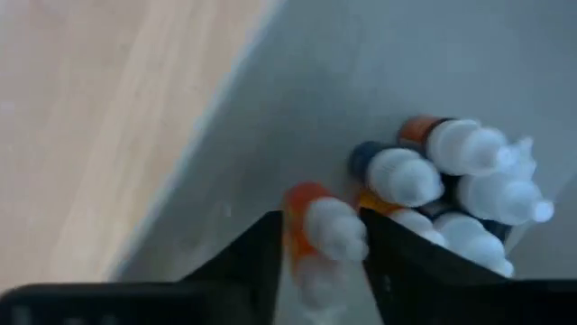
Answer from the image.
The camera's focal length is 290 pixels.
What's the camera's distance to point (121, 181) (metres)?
0.122

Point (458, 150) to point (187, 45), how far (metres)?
0.105

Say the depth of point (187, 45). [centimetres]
11.4

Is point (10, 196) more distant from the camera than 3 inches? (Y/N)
Y.

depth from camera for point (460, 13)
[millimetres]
117

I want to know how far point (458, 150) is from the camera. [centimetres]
9.3

